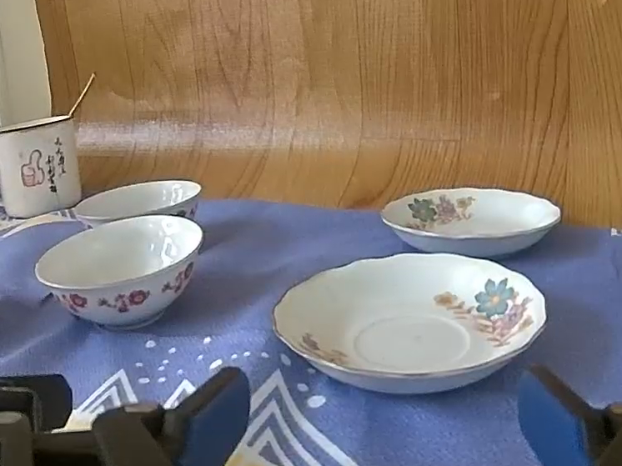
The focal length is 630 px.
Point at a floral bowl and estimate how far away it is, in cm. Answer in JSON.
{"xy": [405, 323], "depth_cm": 28.9}
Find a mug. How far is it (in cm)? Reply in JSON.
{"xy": [34, 153], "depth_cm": 50.9}
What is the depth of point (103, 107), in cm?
63.6
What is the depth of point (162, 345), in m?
0.284
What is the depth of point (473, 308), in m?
0.292
